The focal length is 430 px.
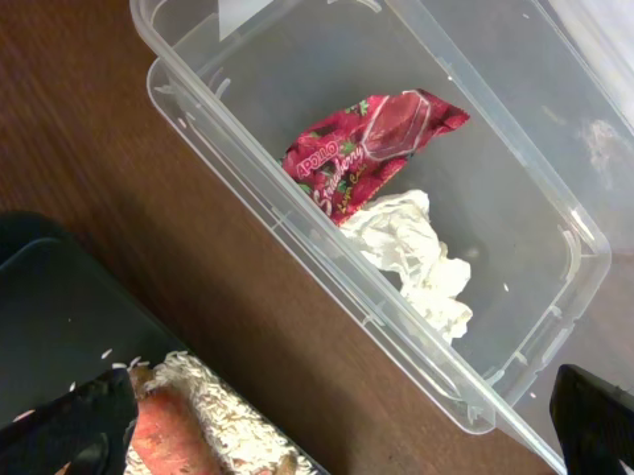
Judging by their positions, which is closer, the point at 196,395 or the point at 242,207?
the point at 196,395

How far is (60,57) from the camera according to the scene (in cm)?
25.5

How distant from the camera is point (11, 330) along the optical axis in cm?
23.7

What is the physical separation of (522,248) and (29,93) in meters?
0.336

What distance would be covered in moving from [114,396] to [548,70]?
37.9cm

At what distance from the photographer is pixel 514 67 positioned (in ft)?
1.079

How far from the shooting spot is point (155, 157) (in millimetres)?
262

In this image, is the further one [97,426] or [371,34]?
[371,34]

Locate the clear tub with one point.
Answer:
[558, 157]

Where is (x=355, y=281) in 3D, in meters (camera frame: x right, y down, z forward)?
(0.026, 0.029, 0.278)

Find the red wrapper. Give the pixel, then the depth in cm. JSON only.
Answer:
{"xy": [366, 145], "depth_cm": 27.7}

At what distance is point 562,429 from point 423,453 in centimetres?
22.5

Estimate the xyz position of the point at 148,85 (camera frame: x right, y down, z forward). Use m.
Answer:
(-0.100, -0.091, 0.262)

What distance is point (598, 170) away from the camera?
0.340 m

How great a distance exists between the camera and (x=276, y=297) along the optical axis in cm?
27.2

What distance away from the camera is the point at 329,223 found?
7.27 inches

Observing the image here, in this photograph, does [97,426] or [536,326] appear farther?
[536,326]

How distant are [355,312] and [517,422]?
12.0 cm

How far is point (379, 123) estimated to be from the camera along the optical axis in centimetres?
28.1
